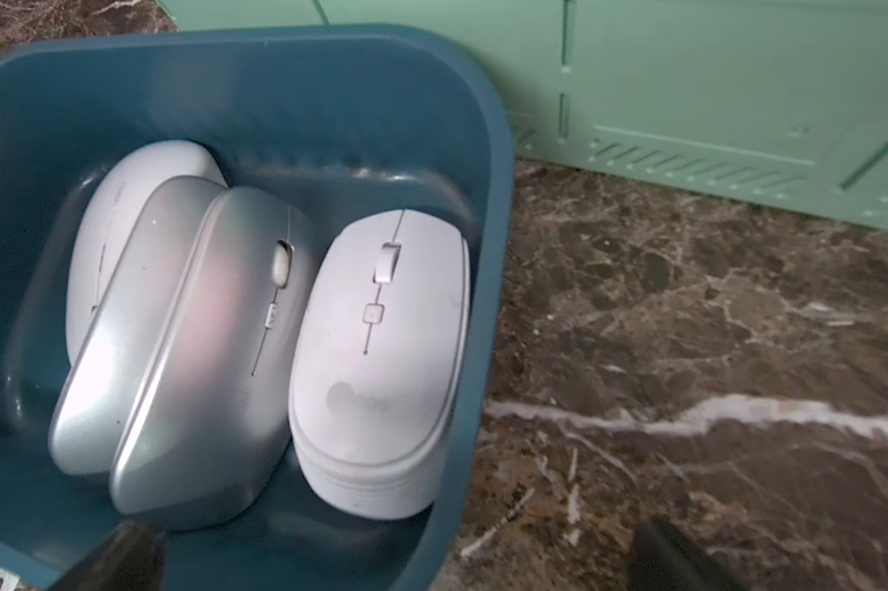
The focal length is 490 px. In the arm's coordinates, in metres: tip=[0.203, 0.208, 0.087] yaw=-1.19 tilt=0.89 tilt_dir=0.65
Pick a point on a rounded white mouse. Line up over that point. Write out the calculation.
Rounded white mouse: pixel (161, 160)
Spot straight below the gripper: (406, 545)
Offset right in the image ≈ -0.120 m
Offset up in the image ≈ 0.134 m
Image right, in the arm's axes = (cos(yaw), sin(yaw)) = (cos(-1.19), sin(-1.19)) = (0.372, -0.928)
Image up, in the arm's axes = (-sin(yaw), cos(yaw)) = (0.928, 0.372)
Move = offset right · image right + offset up · image up = -0.120 · (0.372, -0.928) + 0.134 · (0.928, 0.372) = (0.080, 0.161) m
New position = tip + move = (0.203, 0.208) + (0.080, 0.161) = (0.283, 0.369) m
Length of the move = √(0.080² + 0.161²) = 0.180 m
Lined up already (within 0.02 m)? 0.180 ≥ 0.02, so no
